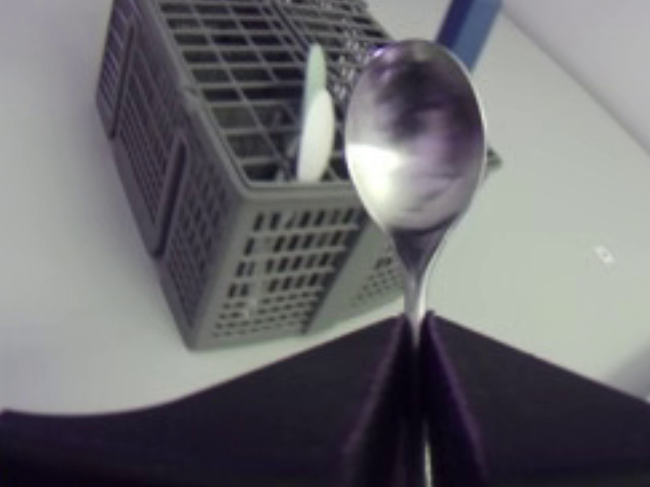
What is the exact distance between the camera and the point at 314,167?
0.227 metres

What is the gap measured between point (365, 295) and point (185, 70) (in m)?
0.147

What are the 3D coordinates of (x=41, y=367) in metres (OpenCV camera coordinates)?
(-0.136, 0.061, 0.264)

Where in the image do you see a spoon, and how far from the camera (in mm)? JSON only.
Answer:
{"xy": [413, 151], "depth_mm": 108}

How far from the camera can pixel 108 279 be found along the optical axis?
0.312 meters

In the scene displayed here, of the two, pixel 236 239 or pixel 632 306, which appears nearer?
pixel 236 239

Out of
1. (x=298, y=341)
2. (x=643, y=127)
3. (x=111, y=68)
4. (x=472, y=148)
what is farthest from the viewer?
(x=643, y=127)

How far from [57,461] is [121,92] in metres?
0.333

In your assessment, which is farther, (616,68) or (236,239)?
(616,68)

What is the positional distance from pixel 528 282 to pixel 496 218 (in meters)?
0.067

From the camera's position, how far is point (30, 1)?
44.8cm

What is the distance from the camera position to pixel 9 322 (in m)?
0.272

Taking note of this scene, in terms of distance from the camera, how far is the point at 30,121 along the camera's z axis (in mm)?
362

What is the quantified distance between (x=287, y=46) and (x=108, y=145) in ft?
0.498

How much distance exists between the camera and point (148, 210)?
1.053ft

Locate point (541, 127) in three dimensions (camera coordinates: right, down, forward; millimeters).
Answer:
(234, -125, 621)

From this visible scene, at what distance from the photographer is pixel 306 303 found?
0.304 m

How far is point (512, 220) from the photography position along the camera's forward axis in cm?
48.0
